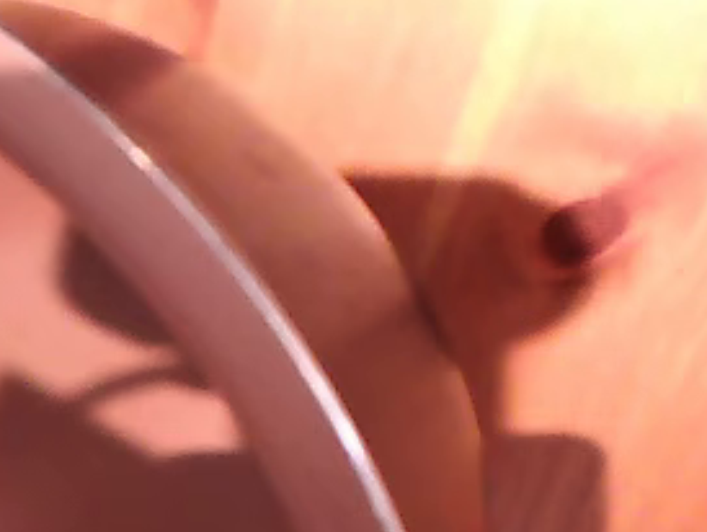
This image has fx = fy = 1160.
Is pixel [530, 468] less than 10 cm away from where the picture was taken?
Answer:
No.
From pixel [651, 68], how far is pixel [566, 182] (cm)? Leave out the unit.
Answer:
2.5
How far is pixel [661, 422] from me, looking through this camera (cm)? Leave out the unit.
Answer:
22.9
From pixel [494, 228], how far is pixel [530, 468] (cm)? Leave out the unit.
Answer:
5.0
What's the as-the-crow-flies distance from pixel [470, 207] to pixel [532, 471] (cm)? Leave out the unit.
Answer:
5.5
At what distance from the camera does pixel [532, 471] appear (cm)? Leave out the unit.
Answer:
23.5
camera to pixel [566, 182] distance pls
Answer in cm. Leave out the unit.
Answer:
22.2
